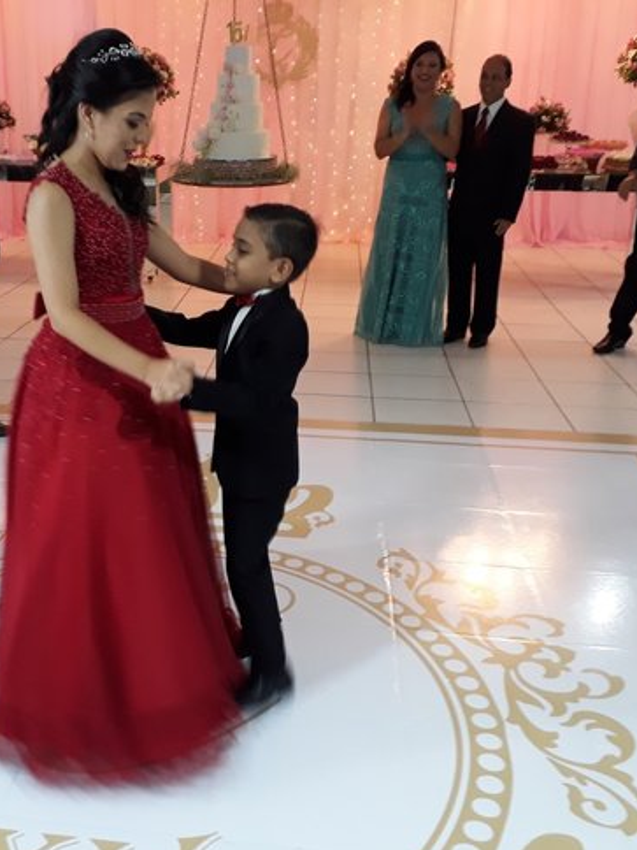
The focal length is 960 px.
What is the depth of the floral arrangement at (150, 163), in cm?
659.6
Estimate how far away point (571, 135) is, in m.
6.670
